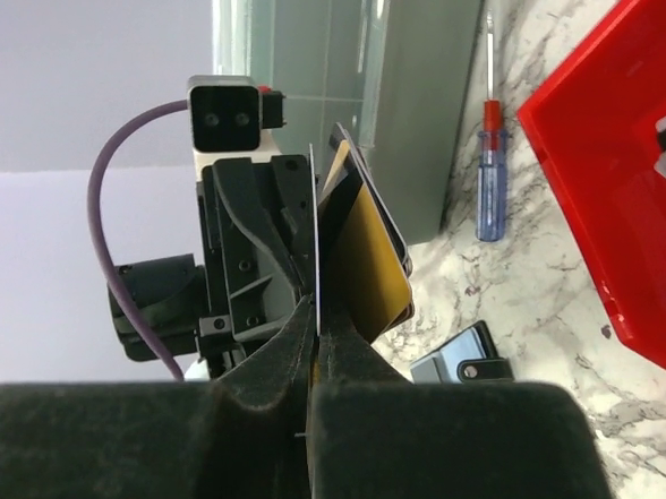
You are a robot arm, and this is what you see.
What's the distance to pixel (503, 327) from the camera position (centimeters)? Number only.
39.7

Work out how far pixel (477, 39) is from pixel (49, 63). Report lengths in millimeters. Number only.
679

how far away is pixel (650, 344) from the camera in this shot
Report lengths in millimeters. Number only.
201

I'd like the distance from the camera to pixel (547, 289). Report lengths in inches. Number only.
13.6

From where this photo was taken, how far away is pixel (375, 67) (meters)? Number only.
0.349

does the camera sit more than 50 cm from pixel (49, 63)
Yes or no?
Yes.

